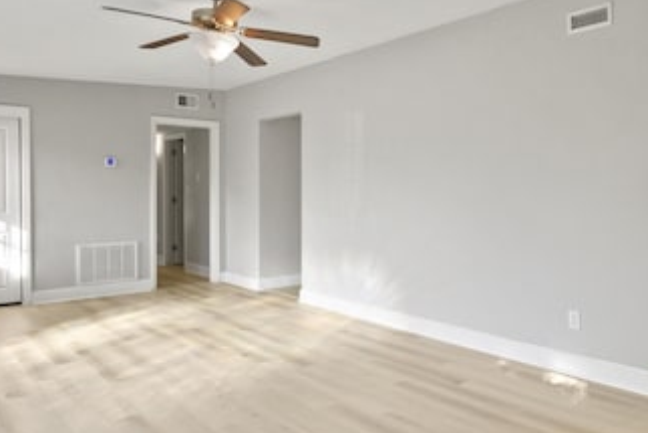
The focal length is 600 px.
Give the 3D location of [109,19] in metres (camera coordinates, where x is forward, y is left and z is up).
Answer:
(4.57, 1.60, 1.50)

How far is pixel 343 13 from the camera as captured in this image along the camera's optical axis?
4.39 metres

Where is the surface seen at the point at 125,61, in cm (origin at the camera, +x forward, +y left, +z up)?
(606, 196, 156)

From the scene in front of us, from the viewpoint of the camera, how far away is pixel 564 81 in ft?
12.7

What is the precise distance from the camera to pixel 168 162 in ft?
33.0

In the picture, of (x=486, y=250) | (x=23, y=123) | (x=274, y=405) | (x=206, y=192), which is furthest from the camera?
(x=206, y=192)

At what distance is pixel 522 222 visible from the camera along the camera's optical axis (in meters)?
4.20

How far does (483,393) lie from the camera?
145 inches

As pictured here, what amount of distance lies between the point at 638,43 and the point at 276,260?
16.5 ft

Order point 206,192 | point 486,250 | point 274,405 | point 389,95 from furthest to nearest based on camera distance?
point 206,192
point 389,95
point 486,250
point 274,405

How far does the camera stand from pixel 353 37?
5.12 metres

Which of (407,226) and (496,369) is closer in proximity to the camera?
(496,369)

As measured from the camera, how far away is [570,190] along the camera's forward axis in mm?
3869

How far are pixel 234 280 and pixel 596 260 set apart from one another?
16.7 ft

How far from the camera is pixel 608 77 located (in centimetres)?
361

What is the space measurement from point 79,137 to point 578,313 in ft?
18.9

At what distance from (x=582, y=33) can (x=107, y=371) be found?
12.9 ft

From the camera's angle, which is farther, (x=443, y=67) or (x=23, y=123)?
(x=23, y=123)

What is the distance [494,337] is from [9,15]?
428 cm

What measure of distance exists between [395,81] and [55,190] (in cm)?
418

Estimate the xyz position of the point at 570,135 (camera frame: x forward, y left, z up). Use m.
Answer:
(3.85, -1.63, 0.53)

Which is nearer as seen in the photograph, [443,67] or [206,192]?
[443,67]

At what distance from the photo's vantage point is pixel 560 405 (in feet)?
11.3
